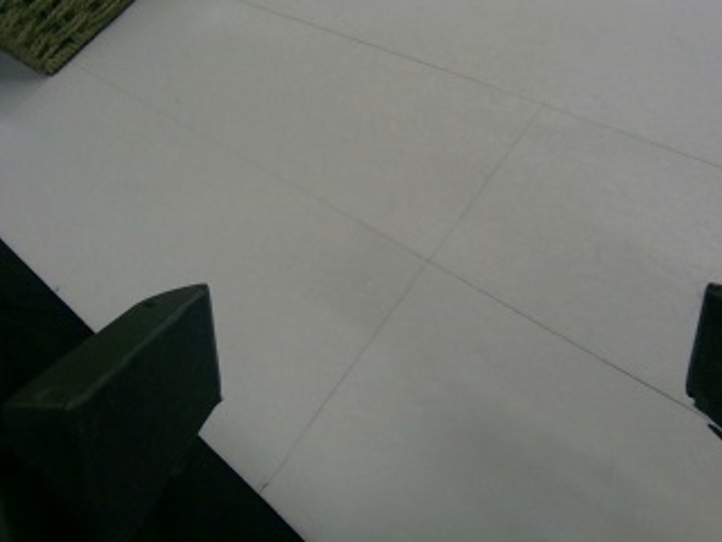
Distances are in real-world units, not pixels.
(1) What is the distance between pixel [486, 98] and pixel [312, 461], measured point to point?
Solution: 177 mm
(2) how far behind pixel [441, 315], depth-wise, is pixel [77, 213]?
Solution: 88 mm
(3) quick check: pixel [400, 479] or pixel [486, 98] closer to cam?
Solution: pixel [400, 479]
